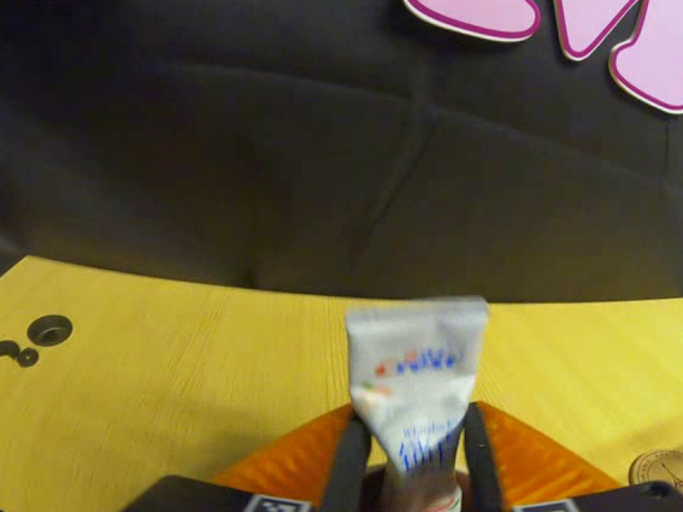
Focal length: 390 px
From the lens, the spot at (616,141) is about 11.4in away.
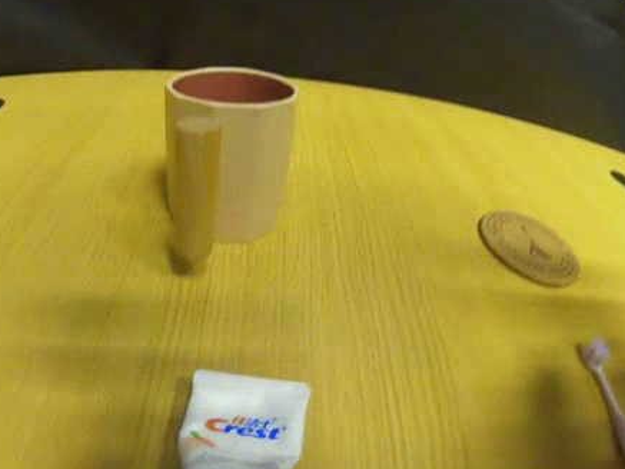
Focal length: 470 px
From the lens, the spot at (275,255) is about 10.7in away.
